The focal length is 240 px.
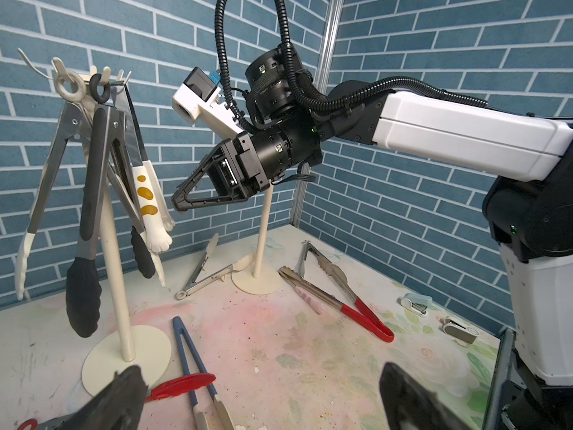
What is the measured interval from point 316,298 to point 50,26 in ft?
2.427

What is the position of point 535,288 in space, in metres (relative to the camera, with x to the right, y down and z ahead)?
(0.295, 0.083, 0.317)

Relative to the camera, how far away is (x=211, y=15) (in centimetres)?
57.3

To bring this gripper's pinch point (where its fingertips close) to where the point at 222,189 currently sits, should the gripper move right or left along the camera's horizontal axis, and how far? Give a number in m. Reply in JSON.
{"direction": "left", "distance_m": 0.061}

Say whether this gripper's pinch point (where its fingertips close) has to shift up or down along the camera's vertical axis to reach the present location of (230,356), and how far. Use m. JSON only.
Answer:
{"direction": "down", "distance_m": 0.195}

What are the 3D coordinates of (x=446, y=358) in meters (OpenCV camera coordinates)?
(0.345, 0.295, 0.548)

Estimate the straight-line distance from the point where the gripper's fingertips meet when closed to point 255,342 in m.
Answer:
0.428

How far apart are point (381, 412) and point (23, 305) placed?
704 mm

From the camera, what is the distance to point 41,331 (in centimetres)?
38.4

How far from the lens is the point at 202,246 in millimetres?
787

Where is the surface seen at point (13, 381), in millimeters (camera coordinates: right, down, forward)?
(-422, 239, 310)

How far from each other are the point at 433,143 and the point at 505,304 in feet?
2.154

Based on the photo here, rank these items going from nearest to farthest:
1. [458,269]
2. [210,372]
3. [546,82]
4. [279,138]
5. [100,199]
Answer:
[100,199], [279,138], [210,372], [546,82], [458,269]

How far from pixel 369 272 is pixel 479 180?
1.194 ft

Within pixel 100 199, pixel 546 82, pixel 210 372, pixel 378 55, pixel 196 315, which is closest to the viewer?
pixel 100 199

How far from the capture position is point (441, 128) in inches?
10.84

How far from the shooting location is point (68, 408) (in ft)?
0.968

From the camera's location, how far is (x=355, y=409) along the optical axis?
0.402 m

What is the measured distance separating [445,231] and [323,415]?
1.983ft

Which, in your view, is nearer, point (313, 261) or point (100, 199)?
point (100, 199)

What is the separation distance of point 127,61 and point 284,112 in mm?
417

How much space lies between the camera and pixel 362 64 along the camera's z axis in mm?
834

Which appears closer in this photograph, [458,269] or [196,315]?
[196,315]

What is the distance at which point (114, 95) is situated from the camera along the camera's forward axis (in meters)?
0.230

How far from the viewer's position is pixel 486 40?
2.117 ft

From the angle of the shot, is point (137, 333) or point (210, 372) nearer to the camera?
point (210, 372)

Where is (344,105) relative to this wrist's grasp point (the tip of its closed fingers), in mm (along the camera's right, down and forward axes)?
(70, -164, 180)
